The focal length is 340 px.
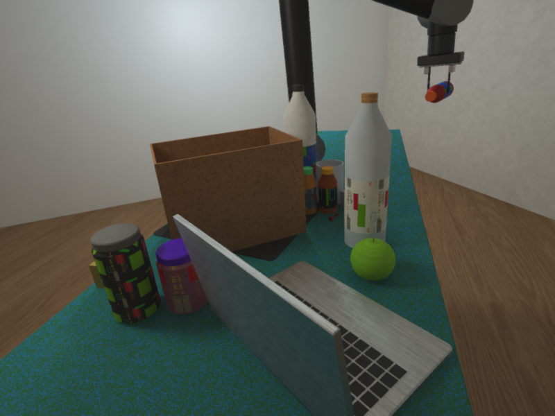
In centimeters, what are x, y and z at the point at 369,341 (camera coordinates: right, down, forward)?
(12.9, 18.7, 47.3)

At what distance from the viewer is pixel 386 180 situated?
2.166 feet

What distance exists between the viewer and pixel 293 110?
0.89 meters

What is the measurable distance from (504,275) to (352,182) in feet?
5.91

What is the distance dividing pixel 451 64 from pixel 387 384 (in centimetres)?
97.1

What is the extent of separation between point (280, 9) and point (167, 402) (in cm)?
95.9

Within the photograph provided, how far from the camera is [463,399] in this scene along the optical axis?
15.69 inches

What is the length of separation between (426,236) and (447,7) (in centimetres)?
66.0

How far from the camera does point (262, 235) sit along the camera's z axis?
758 millimetres

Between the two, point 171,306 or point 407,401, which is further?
point 171,306

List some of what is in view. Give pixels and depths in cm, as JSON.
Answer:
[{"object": "bottle", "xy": [327, 191], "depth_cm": 85.5}, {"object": "laptop", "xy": [311, 340], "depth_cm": 29.1}]

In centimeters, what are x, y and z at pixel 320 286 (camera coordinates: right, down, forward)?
(7.5, 13.8, 59.3)

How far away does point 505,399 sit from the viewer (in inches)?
50.75

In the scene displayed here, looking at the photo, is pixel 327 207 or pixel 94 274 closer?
pixel 94 274

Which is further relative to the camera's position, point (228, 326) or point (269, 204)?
point (269, 204)

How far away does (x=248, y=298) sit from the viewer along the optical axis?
376mm

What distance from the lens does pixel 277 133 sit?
829mm

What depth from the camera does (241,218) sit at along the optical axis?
72.3 cm
